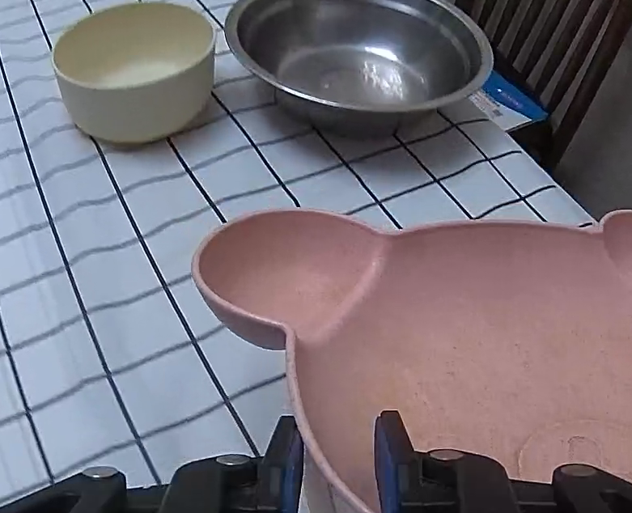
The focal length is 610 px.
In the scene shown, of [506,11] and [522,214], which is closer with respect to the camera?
[522,214]

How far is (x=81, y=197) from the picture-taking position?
353 millimetres

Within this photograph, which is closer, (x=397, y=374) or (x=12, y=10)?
(x=397, y=374)

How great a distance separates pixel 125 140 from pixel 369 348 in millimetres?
258

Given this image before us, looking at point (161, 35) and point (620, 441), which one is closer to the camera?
point (620, 441)

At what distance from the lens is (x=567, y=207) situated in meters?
0.39

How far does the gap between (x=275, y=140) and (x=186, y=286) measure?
0.13 m

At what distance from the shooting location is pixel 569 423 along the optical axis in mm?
184

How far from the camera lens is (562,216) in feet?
1.27

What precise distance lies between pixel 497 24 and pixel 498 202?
0.88 metres

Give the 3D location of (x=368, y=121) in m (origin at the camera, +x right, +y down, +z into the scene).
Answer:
(0.033, -0.086, 0.376)

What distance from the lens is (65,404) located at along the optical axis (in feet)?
0.89

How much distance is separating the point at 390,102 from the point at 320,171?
9.6 centimetres

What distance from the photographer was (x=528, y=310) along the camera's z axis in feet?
0.68

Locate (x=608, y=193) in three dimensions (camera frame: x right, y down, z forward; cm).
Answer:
(57.1, -12.8, 108.3)

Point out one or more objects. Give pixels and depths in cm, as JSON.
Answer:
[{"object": "steel basin", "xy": [359, 57], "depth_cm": 47.2}, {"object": "counter", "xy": [22, 248], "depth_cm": 32.5}, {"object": "pink plate", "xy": [509, 344], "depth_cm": 19.8}, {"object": "cream bowl", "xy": [137, 68], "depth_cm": 41.6}]

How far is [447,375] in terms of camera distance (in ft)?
0.60

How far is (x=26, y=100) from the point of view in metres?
0.41
